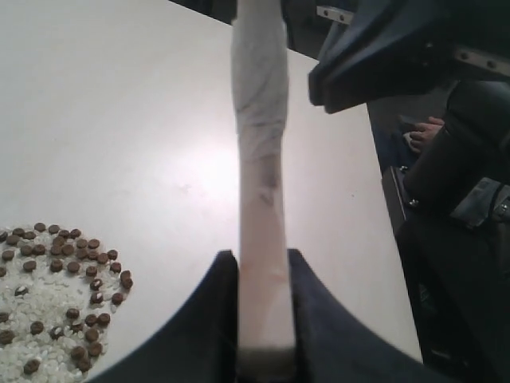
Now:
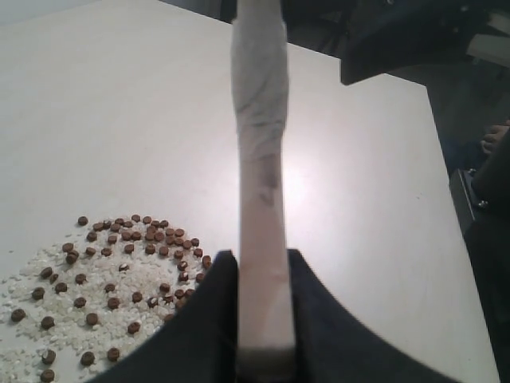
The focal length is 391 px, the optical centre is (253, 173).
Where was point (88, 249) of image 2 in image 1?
out of view
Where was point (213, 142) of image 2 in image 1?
[140, 135]
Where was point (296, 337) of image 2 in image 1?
on the gripper
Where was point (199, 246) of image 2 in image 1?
[117, 260]
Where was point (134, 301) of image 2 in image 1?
[33, 332]
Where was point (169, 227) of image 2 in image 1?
[81, 237]
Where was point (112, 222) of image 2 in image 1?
[9, 233]
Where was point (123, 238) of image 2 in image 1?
[23, 254]
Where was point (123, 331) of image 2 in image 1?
[18, 372]
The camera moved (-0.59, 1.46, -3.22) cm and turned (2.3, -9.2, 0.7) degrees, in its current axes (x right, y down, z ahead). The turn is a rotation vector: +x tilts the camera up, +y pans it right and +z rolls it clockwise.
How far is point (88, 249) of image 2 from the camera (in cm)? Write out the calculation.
In image 1: out of view, so can't triangulate
Depth: about 30.0 cm
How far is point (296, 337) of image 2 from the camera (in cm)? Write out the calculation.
In image 1: it moves with the camera, so can't triangulate
Depth: about 7.8 cm
